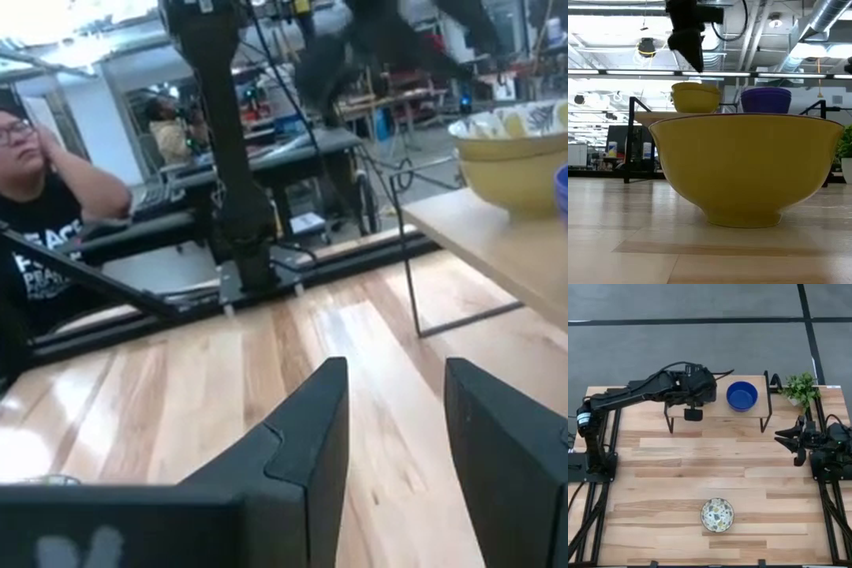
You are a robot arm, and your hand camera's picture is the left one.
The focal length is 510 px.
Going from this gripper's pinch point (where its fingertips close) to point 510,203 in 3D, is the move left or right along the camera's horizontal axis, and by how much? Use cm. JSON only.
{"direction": "right", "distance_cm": 14.0}

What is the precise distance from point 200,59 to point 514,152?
41.1 centimetres

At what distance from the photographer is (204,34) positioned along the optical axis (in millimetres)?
587

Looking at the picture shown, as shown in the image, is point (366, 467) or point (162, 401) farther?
point (162, 401)

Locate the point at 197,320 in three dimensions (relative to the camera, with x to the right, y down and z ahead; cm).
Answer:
(-12.7, 5.6, 79.4)

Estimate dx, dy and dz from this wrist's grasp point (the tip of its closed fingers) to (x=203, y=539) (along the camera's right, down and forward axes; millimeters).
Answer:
(-30, -1, -70)

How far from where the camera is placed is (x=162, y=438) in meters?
0.522

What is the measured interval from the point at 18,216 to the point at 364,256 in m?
1.129

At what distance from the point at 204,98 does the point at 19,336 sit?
1.467 feet

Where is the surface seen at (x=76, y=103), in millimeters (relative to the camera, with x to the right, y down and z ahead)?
(-1639, -1442, 4304)

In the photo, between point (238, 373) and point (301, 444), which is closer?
point (301, 444)

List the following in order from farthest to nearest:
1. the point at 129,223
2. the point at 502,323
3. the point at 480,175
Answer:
the point at 129,223, the point at 502,323, the point at 480,175

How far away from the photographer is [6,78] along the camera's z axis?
4233 mm

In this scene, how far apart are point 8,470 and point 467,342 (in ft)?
1.591

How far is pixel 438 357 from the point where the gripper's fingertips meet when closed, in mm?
427

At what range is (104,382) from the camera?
68.0 cm

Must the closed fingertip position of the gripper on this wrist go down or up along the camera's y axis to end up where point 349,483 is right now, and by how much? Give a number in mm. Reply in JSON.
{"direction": "down", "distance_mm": 132}

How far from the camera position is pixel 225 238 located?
743 millimetres

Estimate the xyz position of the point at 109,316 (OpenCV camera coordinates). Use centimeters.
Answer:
(-27.9, 5.3, 86.7)

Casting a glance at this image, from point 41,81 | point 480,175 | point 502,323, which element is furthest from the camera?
point 41,81

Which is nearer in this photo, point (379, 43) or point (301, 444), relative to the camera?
point (301, 444)

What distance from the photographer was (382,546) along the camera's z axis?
322 mm

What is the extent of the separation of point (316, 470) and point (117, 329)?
0.784 meters

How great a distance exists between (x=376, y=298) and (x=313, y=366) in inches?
6.63

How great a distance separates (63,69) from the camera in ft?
14.051

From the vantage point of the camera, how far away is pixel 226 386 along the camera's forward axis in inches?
22.83

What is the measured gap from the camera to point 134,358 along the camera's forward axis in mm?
724
